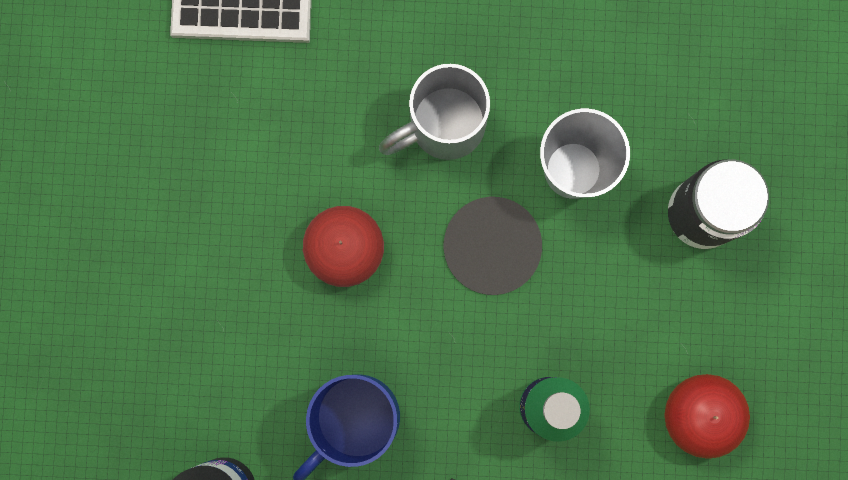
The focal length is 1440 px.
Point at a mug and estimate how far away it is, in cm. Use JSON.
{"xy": [444, 114], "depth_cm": 134.8}
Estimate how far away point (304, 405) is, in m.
1.329
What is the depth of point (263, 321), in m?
1.336
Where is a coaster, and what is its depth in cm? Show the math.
Pixel: (492, 245)
Edges: (444, 246), (541, 246)
Span in pixels = 541 - 444 = 97 px
Actual span: about 9.0 cm
Distance = focal length * actual span / span in pixels = 1440 * 9.0 / 97 = 133.6 cm
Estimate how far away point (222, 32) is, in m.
1.346
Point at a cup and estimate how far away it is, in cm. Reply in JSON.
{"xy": [584, 154], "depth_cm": 134.4}
